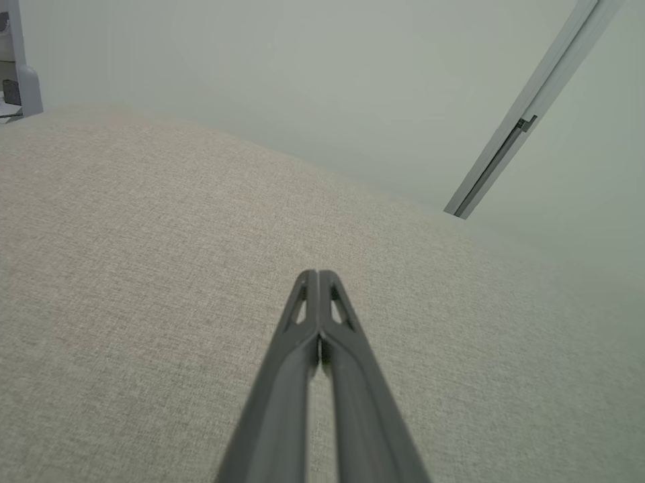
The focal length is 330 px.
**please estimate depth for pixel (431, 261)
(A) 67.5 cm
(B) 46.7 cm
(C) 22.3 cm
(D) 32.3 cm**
D

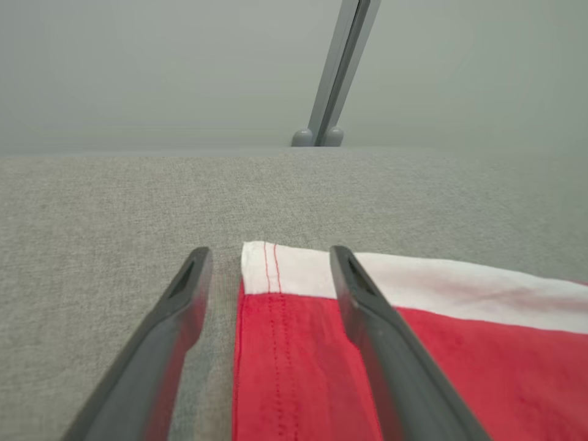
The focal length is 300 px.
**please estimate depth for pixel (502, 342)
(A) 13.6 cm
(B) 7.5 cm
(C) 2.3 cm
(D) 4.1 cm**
A

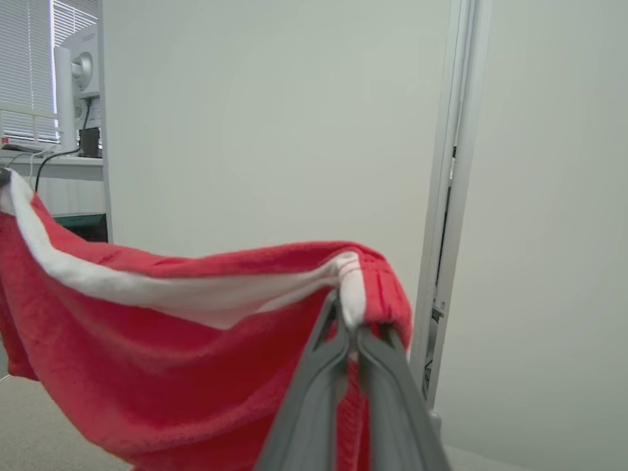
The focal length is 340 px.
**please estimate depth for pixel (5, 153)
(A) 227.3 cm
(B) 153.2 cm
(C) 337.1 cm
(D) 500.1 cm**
B

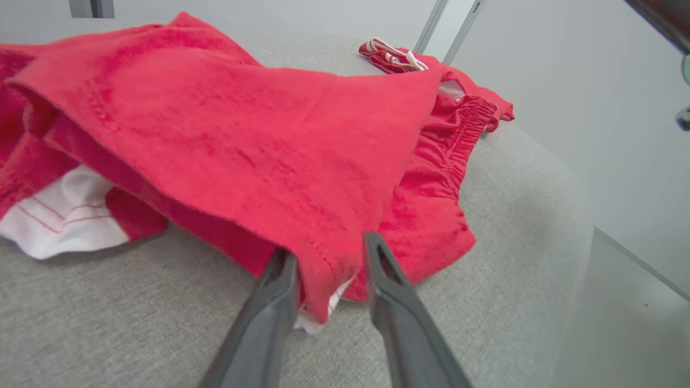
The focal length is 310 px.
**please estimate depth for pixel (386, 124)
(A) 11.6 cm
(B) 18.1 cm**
B

